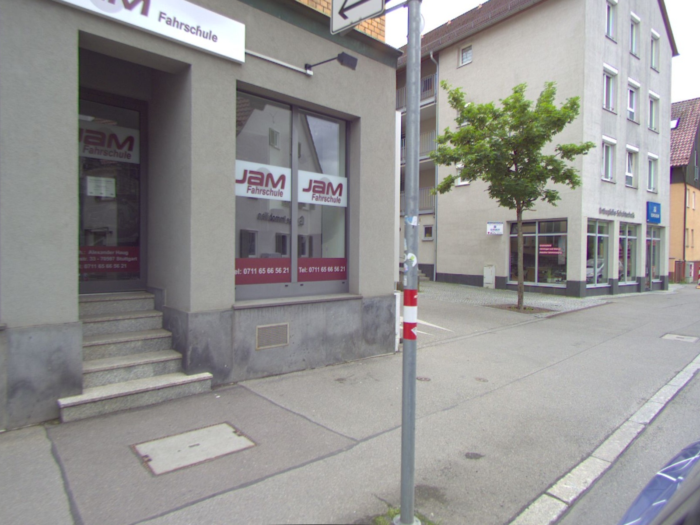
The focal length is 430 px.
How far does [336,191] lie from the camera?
19.8ft

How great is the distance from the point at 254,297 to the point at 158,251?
1.28 meters

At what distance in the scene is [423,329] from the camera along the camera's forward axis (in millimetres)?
8650

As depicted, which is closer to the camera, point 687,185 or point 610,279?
point 610,279

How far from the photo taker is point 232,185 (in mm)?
4633

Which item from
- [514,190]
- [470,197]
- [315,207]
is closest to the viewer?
[315,207]

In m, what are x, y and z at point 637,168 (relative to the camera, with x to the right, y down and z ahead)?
(12.44, -3.94, 19.69)

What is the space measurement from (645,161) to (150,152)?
70.1ft

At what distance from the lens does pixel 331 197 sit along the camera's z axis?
5991 millimetres

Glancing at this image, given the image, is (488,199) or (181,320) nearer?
(181,320)

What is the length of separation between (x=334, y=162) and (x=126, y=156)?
2.83m

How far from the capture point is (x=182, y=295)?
4.54 metres

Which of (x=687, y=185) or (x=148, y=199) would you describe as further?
(x=687, y=185)

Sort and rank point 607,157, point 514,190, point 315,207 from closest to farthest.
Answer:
point 315,207 < point 514,190 < point 607,157

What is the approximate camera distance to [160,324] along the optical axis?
15.8 feet

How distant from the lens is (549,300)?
47.3 feet

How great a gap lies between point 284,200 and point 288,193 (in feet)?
0.34

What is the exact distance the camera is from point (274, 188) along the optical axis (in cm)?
526

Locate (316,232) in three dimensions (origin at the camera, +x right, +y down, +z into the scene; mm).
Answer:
(-546, -476, 7016)

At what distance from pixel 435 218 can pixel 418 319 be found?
13052mm

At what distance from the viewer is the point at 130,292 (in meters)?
5.08

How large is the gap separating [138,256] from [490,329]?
6.73 meters

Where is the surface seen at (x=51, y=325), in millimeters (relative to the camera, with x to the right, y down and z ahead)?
(-2502, 510, 3491)
